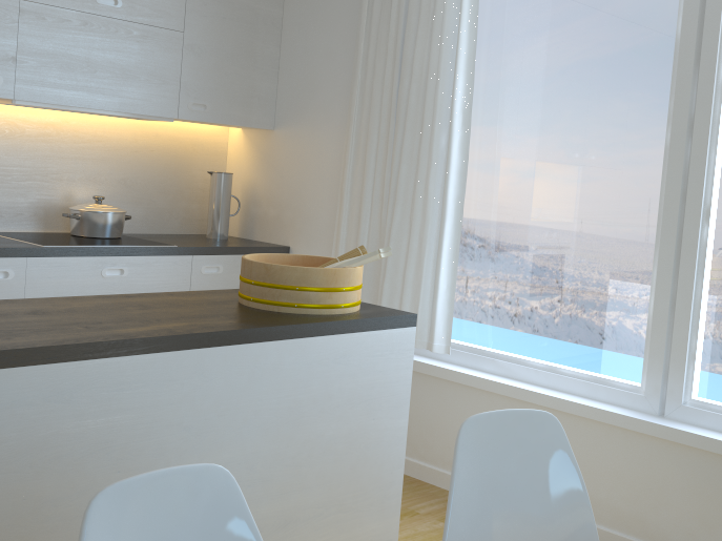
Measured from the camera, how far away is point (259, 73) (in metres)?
4.84

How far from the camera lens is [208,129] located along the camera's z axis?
5.13 meters

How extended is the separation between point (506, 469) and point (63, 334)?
104 centimetres

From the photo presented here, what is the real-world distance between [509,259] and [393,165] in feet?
2.25

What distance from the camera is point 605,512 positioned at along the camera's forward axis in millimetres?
3605

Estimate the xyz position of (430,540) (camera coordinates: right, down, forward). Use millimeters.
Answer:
(266, 1026, 3583)

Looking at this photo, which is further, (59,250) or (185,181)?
(185,181)

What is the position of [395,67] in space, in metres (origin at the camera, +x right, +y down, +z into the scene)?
(0.16, -0.93, 4.22)

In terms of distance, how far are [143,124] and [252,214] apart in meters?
0.74

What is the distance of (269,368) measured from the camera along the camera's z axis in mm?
2502

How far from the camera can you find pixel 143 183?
4.90 m

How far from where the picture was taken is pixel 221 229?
498 cm

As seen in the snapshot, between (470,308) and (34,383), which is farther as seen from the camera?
(470,308)

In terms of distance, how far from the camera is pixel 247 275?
2802mm

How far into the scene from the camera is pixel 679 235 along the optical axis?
3.44m

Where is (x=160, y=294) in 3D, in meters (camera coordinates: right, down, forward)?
(-0.61, 0.07, 2.90)

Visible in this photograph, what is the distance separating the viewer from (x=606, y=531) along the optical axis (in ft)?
11.8

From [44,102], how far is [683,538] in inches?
123

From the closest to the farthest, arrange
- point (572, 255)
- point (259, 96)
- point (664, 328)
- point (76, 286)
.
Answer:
point (664, 328)
point (572, 255)
point (76, 286)
point (259, 96)

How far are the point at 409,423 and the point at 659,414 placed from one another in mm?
1232

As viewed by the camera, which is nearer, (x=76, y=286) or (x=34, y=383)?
(x=34, y=383)

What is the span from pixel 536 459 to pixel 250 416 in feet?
2.68

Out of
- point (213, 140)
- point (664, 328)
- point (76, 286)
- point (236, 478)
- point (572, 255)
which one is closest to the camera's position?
point (236, 478)
